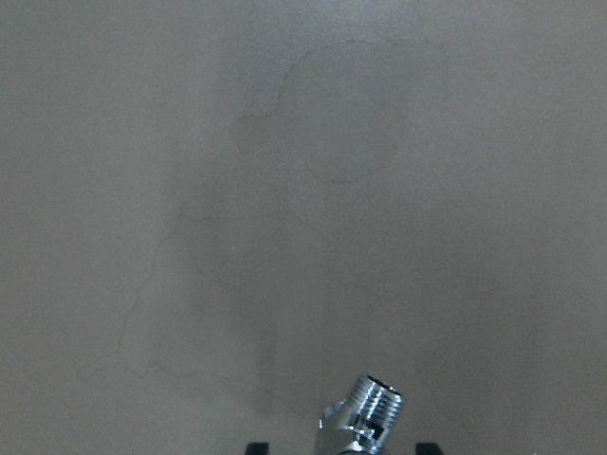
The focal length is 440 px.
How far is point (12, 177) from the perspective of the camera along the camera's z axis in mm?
207

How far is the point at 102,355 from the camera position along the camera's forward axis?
0.20m

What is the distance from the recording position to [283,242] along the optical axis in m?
0.20

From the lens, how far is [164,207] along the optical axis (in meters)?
0.20

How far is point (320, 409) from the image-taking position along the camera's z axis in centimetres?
19.4

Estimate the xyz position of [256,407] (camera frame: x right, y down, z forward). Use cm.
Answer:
(-2.1, 8.1, 19.5)

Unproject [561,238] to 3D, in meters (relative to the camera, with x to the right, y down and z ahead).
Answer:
(0.117, 0.006, 0.199)

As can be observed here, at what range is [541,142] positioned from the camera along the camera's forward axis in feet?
0.67

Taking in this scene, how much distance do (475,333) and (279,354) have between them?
89mm

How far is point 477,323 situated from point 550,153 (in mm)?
86

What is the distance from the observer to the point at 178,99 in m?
0.21

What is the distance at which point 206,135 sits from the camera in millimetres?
207

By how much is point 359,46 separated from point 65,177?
15.3cm

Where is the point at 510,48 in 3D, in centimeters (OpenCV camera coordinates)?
(9.9, -8.4, 20.8)

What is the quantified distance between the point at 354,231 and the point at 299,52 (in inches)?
3.54

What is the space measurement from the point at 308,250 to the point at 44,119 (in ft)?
0.46

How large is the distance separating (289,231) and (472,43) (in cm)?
12.5

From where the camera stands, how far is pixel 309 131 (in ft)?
0.68
